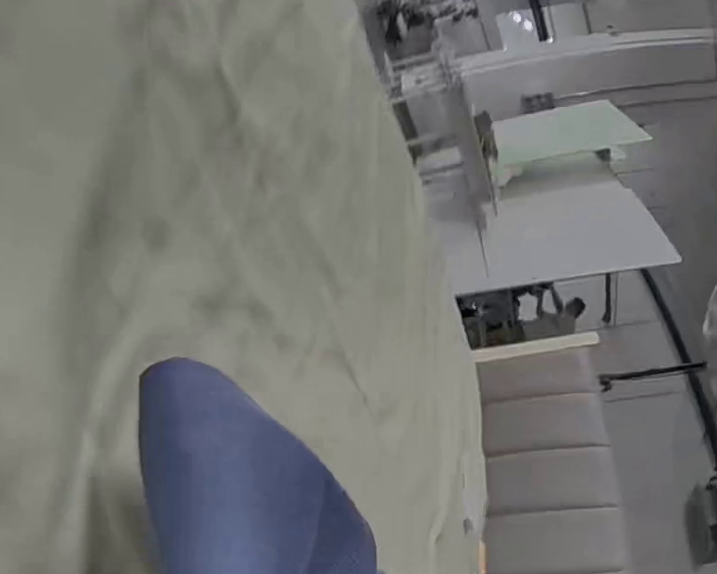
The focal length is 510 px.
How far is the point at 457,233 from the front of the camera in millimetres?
3783

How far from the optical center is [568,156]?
4.14 meters

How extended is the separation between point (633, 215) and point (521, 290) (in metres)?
1.13

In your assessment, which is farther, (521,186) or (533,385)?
(521,186)

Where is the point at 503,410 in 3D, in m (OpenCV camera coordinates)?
(0.394, 0.310, 1.296)

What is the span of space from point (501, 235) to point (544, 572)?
2.89 metres

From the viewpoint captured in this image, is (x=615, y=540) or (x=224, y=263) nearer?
(x=224, y=263)

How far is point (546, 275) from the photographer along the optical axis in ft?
9.97

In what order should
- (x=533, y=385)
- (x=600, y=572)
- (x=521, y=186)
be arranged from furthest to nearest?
1. (x=521, y=186)
2. (x=533, y=385)
3. (x=600, y=572)

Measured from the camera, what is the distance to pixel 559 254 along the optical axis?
10.470ft

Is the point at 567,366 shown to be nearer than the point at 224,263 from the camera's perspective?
No

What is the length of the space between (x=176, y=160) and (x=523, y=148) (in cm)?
440.1

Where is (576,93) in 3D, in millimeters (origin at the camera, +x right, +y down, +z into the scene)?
(2662, -2380, 5658)

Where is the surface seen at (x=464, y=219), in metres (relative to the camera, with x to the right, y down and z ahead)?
(0.831, -0.537, 3.939)

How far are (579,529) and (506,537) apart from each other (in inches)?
6.70

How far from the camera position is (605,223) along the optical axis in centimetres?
335.2

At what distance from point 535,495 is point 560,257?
2.34m

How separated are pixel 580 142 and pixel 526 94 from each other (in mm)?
1970

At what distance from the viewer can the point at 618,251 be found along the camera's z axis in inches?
119.30

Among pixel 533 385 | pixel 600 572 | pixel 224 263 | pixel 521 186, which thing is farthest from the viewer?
pixel 521 186

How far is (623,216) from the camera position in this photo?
3375mm

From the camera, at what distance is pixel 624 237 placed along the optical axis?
10.361 ft

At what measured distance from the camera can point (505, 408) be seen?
1.30 meters
